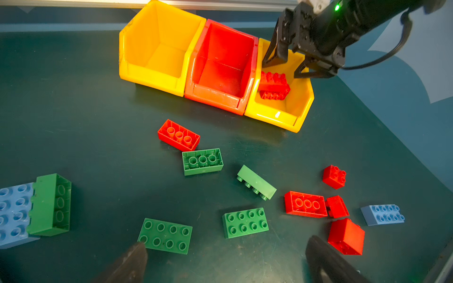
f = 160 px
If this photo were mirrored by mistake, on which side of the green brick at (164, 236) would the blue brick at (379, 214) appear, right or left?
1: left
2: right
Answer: 1
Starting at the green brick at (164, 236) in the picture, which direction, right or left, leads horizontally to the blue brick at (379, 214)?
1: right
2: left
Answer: 1
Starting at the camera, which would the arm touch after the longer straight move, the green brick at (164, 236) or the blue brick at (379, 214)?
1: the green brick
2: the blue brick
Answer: 2
